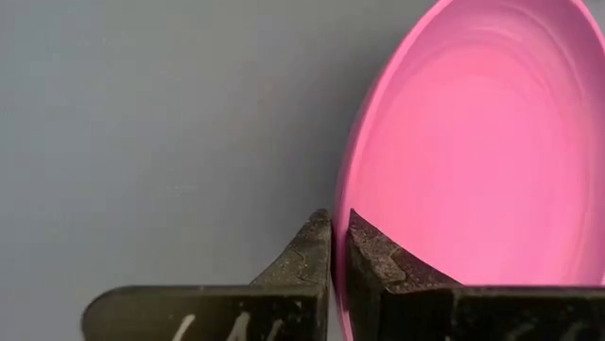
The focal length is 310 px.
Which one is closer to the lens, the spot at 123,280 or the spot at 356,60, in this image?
spot at 123,280

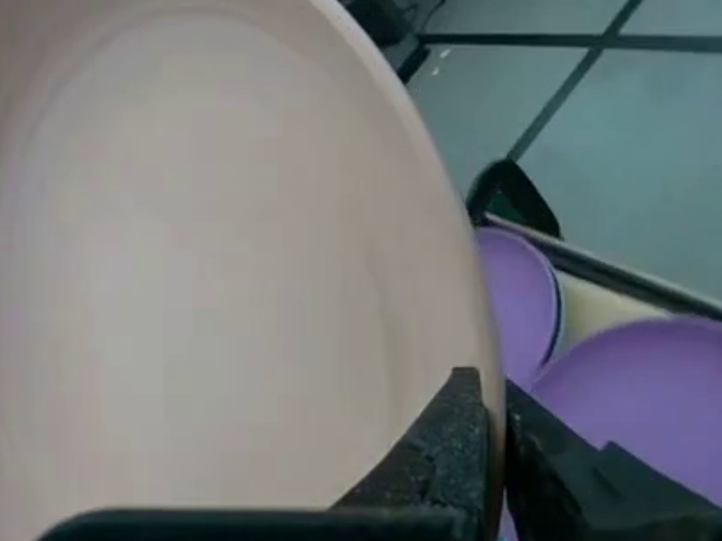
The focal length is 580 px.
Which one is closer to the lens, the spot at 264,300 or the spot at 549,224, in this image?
spot at 264,300

